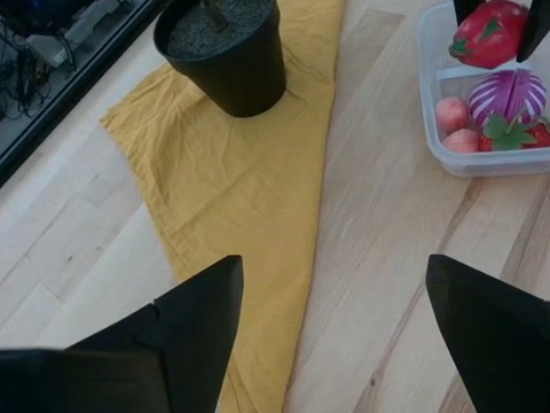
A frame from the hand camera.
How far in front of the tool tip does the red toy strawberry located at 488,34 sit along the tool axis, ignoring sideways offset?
Approx. 19.7 centimeters.

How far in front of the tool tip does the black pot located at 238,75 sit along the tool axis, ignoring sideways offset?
Approx. 25.8 centimeters.

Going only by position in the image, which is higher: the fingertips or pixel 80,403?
The fingertips are higher in the image.

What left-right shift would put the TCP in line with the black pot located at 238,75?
Roughly 7.0 centimeters left.

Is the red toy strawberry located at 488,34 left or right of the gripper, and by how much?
My estimate is 12.2 centimeters right.

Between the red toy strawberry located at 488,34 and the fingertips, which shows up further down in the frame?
The fingertips are further down in the frame.

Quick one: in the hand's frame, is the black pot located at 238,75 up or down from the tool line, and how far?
It's 5.6 centimeters up.

